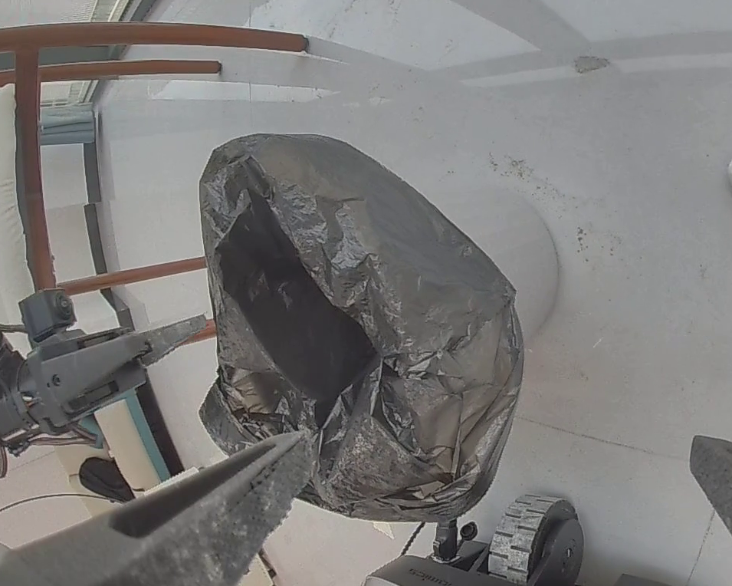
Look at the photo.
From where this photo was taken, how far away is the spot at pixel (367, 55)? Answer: Approx. 18.6 in.
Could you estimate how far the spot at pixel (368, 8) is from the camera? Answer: Approx. 17.8 in.
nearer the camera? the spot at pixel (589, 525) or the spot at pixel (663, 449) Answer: The spot at pixel (663, 449).
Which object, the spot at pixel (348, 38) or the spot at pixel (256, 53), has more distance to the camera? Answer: The spot at pixel (256, 53).
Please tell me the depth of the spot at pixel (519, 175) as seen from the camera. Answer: Approx. 14.2 in.
